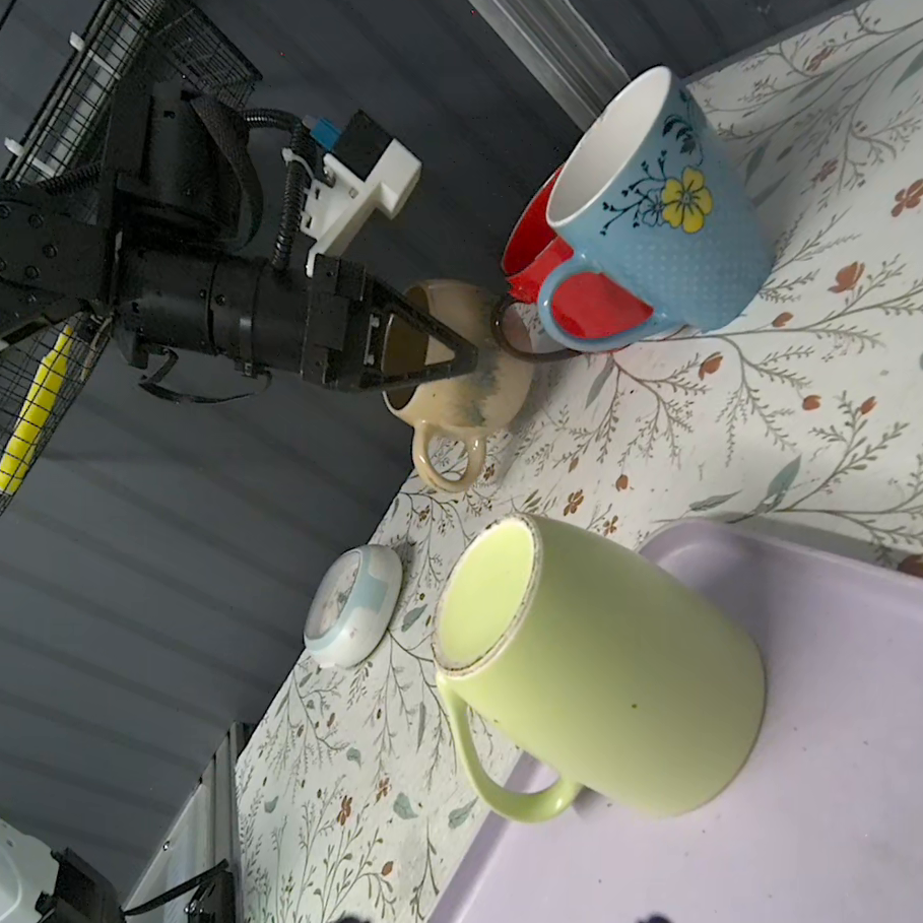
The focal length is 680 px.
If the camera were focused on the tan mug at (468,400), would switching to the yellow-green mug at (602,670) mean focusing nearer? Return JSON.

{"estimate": "yes"}

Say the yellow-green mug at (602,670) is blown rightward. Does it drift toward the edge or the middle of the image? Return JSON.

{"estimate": "the edge"}

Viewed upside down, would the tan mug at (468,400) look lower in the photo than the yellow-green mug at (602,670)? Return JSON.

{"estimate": "yes"}

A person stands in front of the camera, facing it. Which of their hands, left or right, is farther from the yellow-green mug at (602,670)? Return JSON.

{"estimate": "right"}

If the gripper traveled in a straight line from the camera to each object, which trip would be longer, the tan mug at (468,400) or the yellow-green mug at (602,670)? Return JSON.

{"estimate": "the tan mug"}

